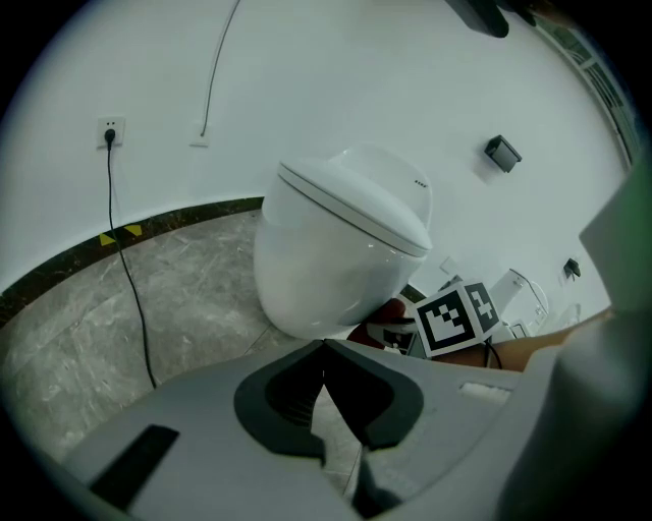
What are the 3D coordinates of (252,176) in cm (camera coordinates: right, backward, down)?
(-42.4, -78.9, -49.3)

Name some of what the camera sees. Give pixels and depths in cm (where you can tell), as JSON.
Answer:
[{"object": "lid", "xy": [352, 198], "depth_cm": 16.2}, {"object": "floor", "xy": [83, 315]}]

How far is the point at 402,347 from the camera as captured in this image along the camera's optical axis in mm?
185

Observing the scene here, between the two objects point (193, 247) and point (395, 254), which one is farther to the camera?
point (193, 247)

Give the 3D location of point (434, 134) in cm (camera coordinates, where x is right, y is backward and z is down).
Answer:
(58.1, -57.4, -66.8)

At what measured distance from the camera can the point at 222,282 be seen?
0.471 m

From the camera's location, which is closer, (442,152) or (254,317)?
(254,317)

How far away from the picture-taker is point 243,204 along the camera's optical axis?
84.1cm

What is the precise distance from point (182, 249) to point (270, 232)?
52.2cm

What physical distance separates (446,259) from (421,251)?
851 mm

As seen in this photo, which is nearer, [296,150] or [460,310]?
[460,310]

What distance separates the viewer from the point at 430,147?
0.612 m

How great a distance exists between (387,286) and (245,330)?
15.77 inches

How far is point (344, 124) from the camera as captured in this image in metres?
0.716

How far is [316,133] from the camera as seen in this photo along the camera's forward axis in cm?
78.9

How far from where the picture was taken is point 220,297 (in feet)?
1.403

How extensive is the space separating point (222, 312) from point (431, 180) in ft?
3.600

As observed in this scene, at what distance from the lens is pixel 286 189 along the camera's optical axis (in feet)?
0.627
